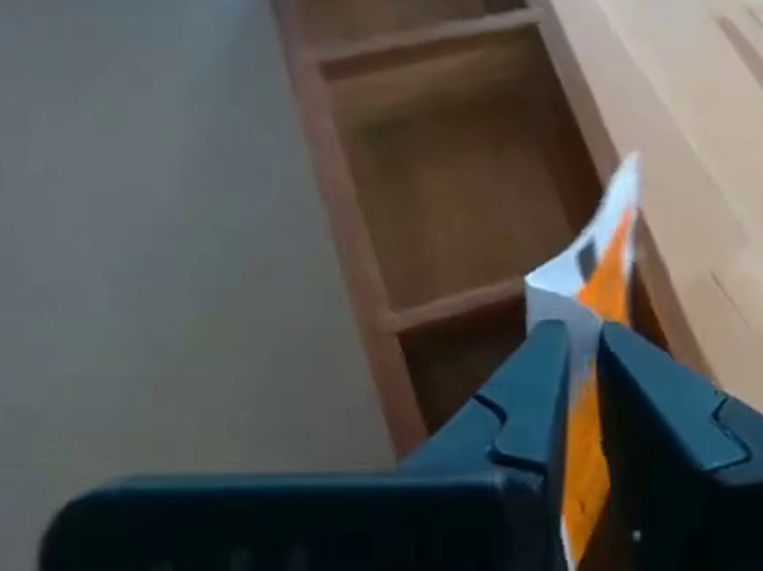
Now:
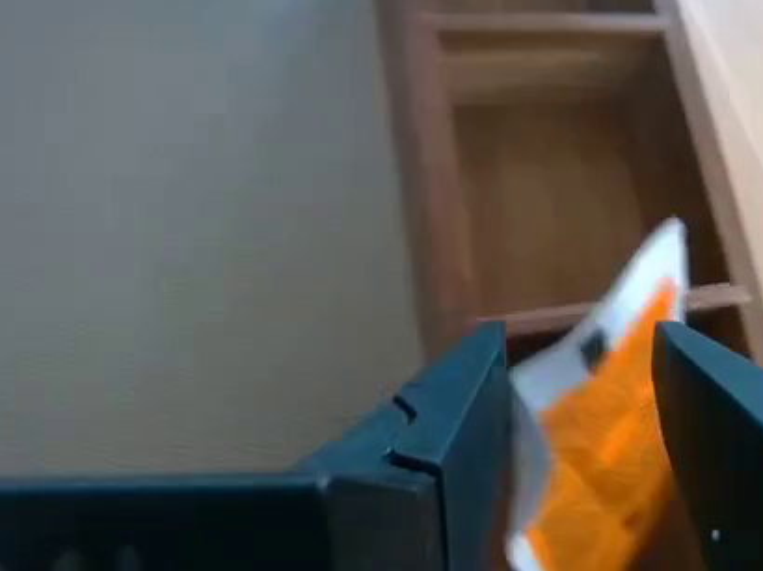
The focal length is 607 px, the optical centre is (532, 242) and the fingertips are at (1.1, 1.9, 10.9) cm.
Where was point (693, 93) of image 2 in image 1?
[570, 75]
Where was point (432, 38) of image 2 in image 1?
[315, 72]
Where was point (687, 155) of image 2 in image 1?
[574, 133]
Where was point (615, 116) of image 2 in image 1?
[516, 103]
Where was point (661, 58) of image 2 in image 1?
[539, 48]
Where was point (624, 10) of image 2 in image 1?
[497, 10]
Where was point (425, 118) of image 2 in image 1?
[314, 146]
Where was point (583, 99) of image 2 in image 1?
[479, 96]
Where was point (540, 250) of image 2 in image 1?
[461, 239]
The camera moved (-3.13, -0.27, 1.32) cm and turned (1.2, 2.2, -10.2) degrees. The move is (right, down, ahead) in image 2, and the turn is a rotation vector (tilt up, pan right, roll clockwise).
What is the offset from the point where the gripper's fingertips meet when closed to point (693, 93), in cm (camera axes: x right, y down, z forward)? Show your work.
In image 1: (570, 75)
Lens distortion: small
Corrected for the turn = (570, 75) rotated by (-1.2, -2.2, 10.2) degrees = (574, 96)
Parallax in x = 574 - 693 = -119 px
Pixels from centre = 574 - 532 = 42 px
Depth = (focal length × move right - pixels from centre × move ahead) / parallax = (607 × (-3.13) - 42 × 1.32) / (-119) = (-1899.91 - 55.44) / (-119) = -1955.35 / (-119) = 16.4 cm
Right of the camera = (x - centre x) × depth / focal length = (693 - 532) × 16.4 / 607 = 4.3 cm
Down from the camera = (y - centre y) × depth / focal length = (93 - 242) × 16.4 / 607 = -4.0 cm
From the fingertips = (right, down, depth) - fingertips = (4.3, -4.0, 16.4) - (1.1, 1.9, 10.9) = (3.2, -5.9, 5.5) cm
If I closed now, would that point be between the fingertips? no
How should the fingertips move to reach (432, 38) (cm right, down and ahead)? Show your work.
In image 1: (315, 72)
Lens distortion: small
Corrected for the turn = (315, 72) rotated by (-1.2, -2.2, 10.2) degrees = (323, 45)
Parallax in x = 323 - 432 = -109 px
Pixels from centre = 323 - 532 = -209 px
Depth = (focal length × move right - pixels from centre × move ahead) / parallax = (607 × (-3.13) - (-209) × 1.32) / (-109) = (-1899.91 - (-275.88)) / (-109) = -1624.03 / (-109) = 14.9 cm
Right of the camera = (x - centre x) × depth / focal length = (432 - 532) × 14.9 / 607 = -2.5 cm
Down from the camera = (y - centre y) × depth / focal length = (38 - 242) × 14.9 / 607 = -5.0 cm
From the fingertips = (right, down, depth) - fingertips = (-2.5, -5.0, 14.9) - (1.1, 1.9, 10.9) = (-3.6, -6.9, 4.0) cm
If I closed now, would that point be between the fingertips? no
